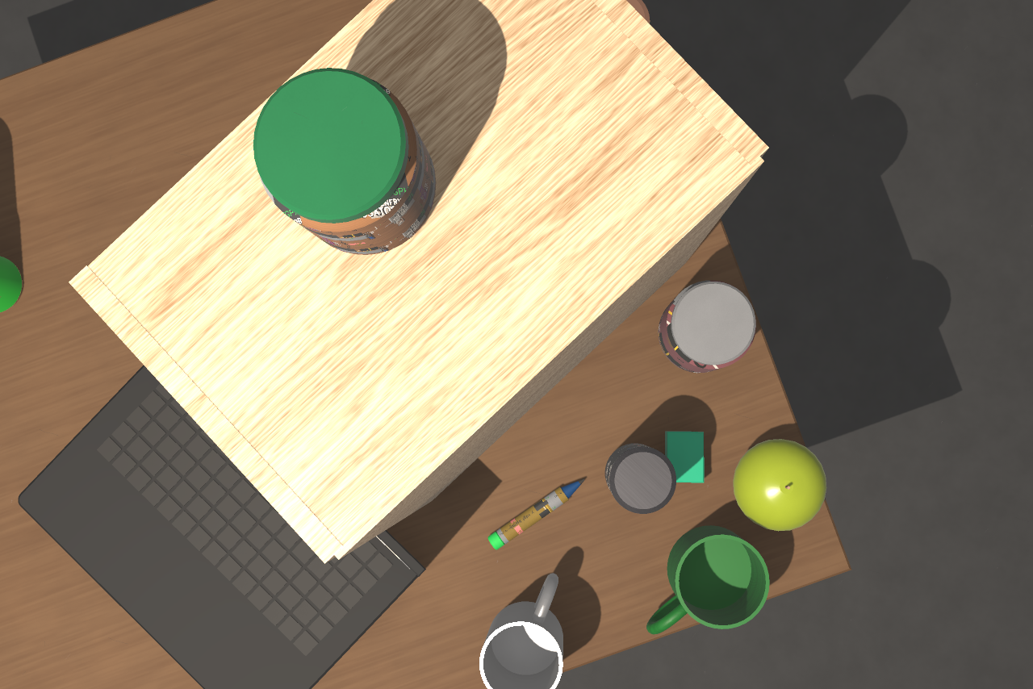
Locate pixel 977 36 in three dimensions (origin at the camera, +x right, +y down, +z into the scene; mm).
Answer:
(674, -450, 1915)

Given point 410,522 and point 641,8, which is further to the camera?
point 410,522

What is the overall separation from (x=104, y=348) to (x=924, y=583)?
1225 mm

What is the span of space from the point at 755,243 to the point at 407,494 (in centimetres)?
130.1

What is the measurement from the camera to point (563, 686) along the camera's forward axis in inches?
74.35

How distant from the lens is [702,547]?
45.57 inches

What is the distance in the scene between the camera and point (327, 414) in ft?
2.299

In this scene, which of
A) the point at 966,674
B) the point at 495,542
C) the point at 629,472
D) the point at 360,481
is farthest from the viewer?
the point at 966,674

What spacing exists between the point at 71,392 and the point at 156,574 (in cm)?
18.3

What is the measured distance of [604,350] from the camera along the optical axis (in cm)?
117.4

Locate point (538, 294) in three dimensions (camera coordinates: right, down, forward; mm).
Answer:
(12, -27, 700)

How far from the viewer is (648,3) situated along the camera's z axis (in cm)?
193.7

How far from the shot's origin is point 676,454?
1.139m

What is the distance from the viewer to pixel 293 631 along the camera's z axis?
1.159m

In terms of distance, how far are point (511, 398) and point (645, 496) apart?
0.363 m

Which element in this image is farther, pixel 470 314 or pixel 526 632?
pixel 526 632

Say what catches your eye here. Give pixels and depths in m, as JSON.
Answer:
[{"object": "mug", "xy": [524, 645], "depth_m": 1.159}, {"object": "block", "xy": [686, 455], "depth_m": 1.138}]

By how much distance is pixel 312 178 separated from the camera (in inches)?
23.31
